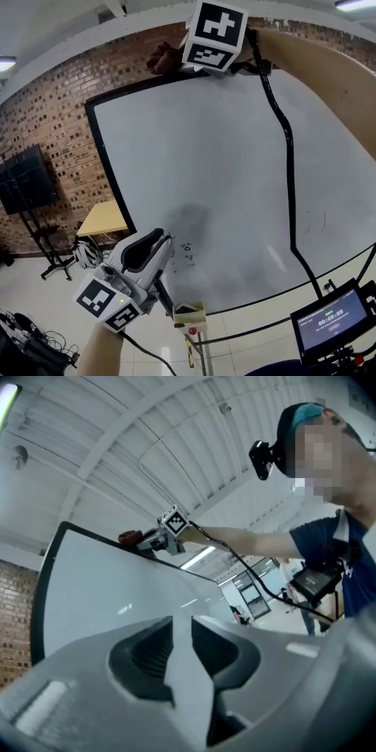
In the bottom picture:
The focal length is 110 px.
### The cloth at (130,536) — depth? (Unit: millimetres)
The depth is 355 mm.

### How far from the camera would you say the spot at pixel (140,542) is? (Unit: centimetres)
37.6 cm from the camera.

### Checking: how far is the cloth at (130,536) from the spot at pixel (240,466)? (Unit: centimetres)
Looks like 203.2 cm.

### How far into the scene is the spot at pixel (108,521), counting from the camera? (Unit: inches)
51.9 in from the camera.

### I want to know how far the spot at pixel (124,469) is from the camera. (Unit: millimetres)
It's about 941 mm away.

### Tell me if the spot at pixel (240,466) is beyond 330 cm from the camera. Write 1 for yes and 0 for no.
0

